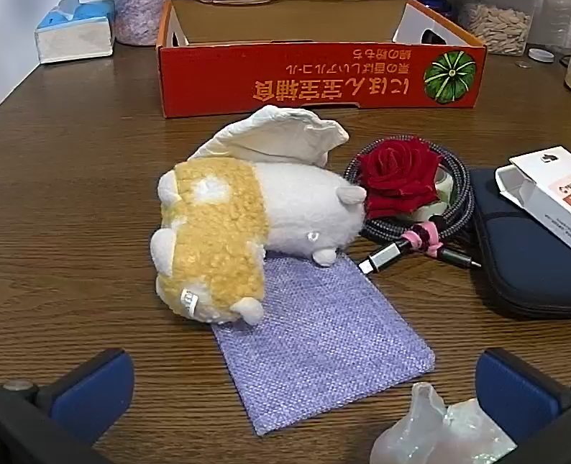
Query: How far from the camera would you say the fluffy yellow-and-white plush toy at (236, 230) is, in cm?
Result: Close to 26.6 cm.
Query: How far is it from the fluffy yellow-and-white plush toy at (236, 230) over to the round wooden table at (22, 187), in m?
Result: I'd say 0.228 m.
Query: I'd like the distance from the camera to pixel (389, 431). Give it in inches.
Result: That's 7.0 in.
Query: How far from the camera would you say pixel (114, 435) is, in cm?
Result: 22.5 cm, roughly.
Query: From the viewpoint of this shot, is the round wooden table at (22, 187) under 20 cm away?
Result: no
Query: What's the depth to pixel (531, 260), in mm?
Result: Estimated at 292 mm.
